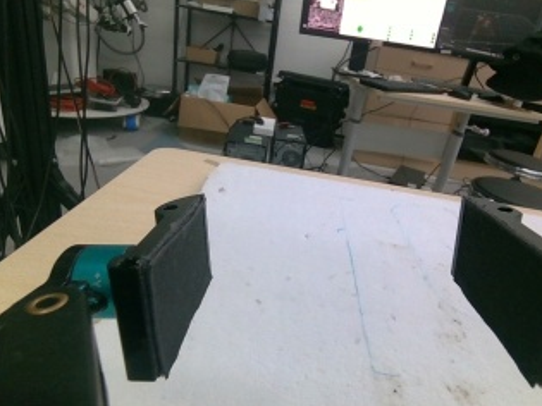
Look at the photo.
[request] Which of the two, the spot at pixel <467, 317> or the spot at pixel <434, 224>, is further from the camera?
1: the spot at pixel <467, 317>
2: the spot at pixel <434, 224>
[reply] 2
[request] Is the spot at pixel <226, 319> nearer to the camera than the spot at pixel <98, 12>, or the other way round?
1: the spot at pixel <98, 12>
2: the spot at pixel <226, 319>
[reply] 2
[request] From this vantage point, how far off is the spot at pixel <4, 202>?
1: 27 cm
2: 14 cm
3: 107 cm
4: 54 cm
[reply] 3
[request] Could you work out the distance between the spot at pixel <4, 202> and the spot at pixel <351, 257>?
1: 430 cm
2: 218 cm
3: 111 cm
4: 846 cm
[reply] 3
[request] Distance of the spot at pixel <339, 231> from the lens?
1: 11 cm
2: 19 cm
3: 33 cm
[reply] 3
